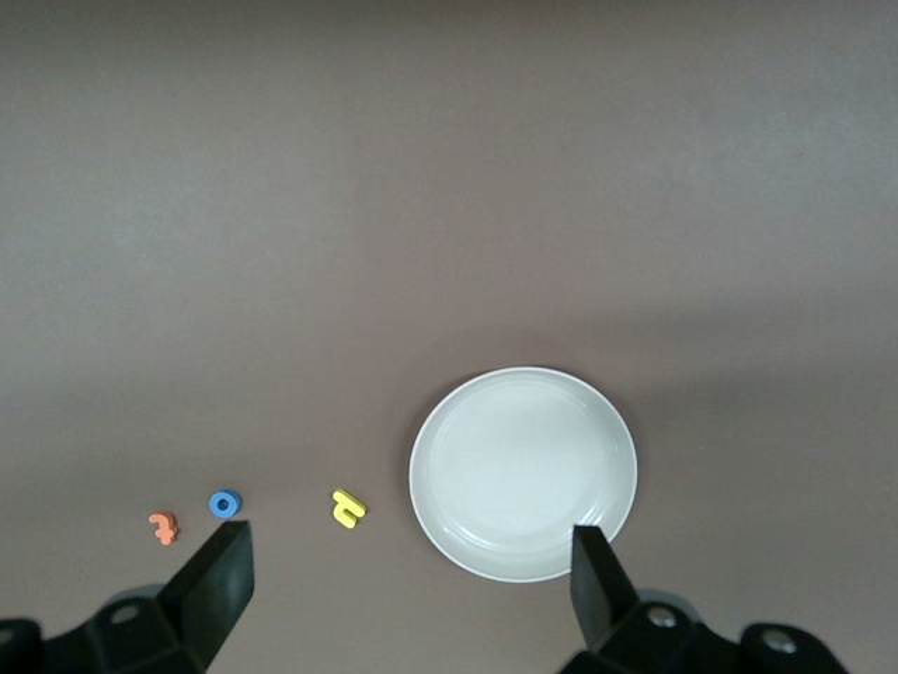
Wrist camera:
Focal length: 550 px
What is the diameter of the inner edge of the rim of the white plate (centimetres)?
19
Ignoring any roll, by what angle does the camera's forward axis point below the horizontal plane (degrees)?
81
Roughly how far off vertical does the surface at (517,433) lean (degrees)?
89
